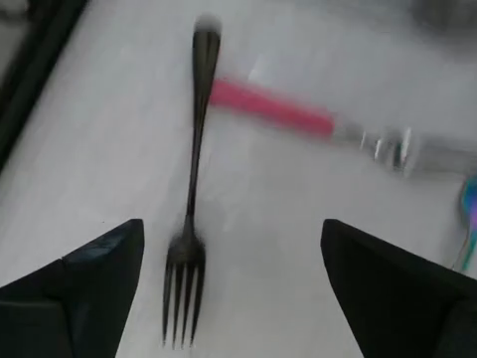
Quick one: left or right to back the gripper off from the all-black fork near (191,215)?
right
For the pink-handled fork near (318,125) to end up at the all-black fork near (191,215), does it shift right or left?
left
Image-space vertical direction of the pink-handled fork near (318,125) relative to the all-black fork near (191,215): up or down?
up
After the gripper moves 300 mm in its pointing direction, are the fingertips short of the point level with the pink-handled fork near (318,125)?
no
